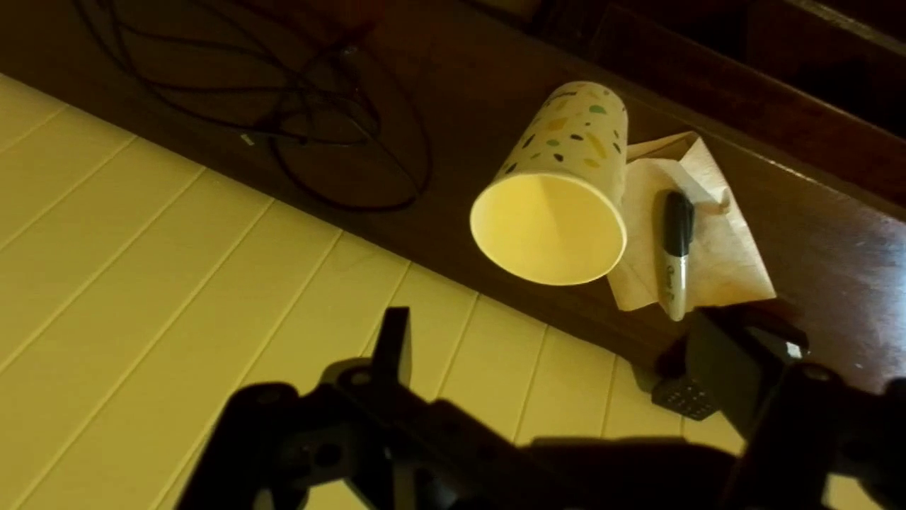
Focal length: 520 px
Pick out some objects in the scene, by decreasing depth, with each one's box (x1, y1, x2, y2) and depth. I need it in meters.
black cable: [72, 0, 433, 212]; 0.452 m
brown paper napkin: [608, 132, 776, 311]; 0.403 m
black marker pen: [663, 191, 694, 321]; 0.368 m
speckled paper cup: [470, 81, 628, 285]; 0.322 m

